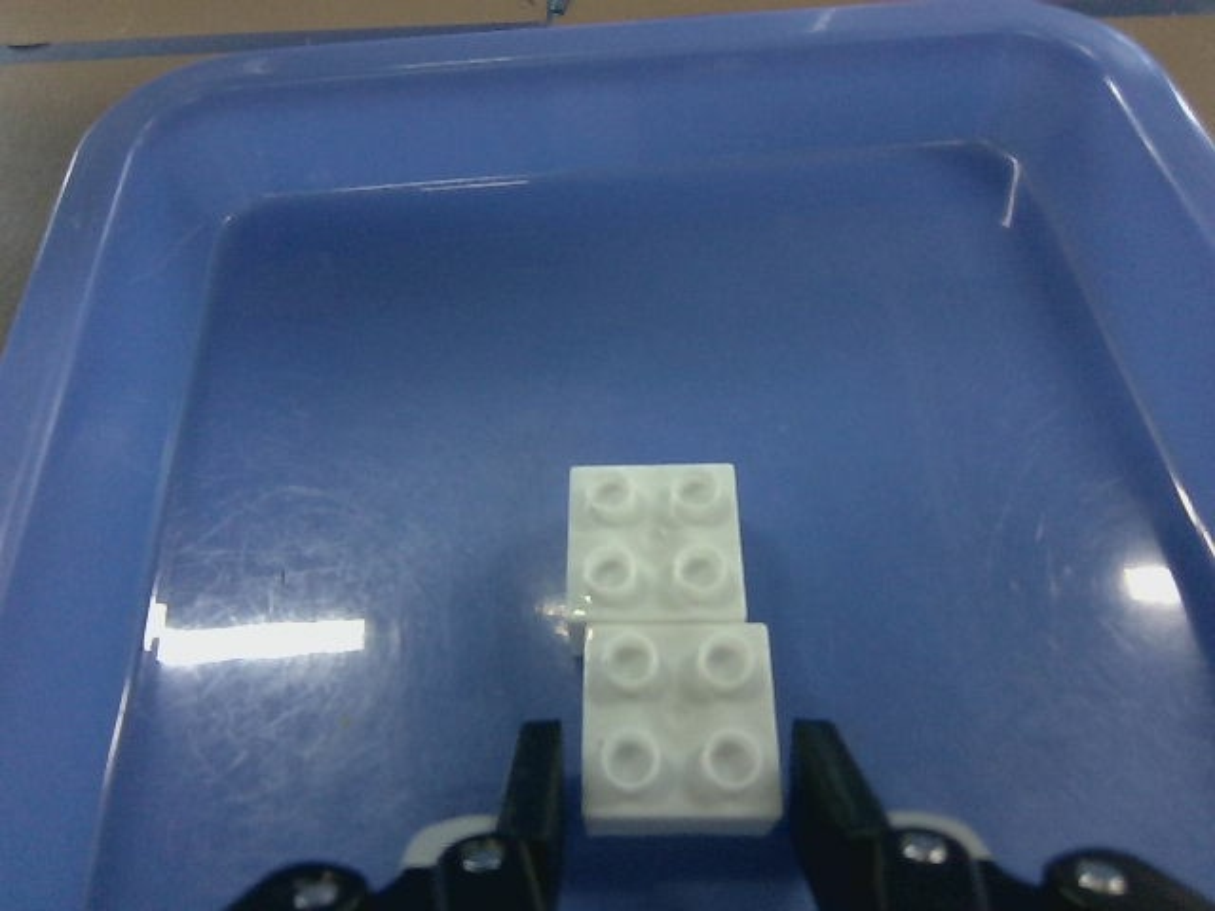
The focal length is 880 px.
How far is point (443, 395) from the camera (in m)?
0.21
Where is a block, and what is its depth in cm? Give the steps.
Location: (680, 754)
Edge pixels: (682, 625), (682, 832)
Span in the image = 832 - 625 = 207 px
Physical span ≈ 3.3 cm
Depth = focal length * physical span / span in the image = 880 * 3.3 / 207 = 14.0 cm
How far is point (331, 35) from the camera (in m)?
0.29
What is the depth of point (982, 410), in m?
0.20
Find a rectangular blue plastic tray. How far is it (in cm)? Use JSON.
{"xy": [879, 260], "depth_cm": 22.5}
